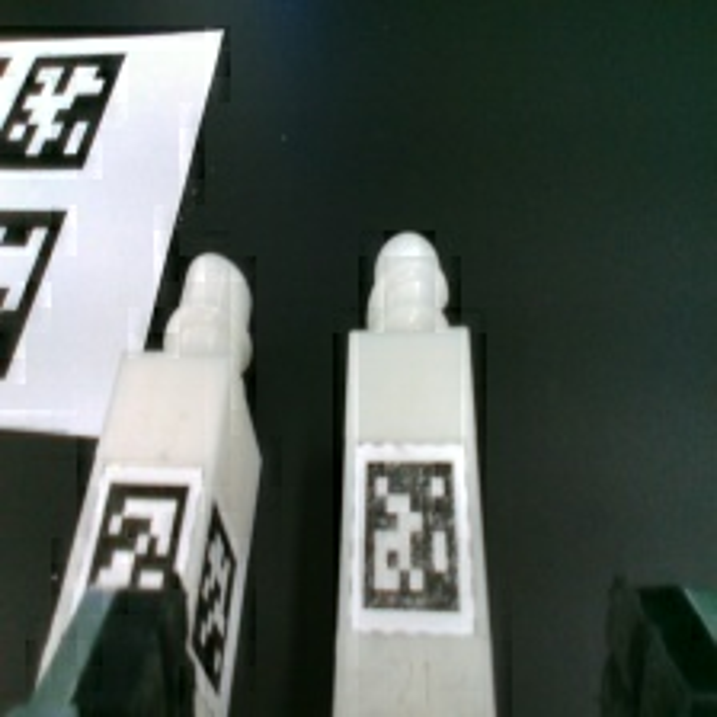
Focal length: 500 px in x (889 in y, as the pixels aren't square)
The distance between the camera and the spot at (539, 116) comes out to 202 mm.
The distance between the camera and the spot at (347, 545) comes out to 107 mm.
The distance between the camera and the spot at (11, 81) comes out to 237 mm.
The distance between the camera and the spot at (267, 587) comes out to 137 mm.
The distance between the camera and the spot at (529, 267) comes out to 173 mm.
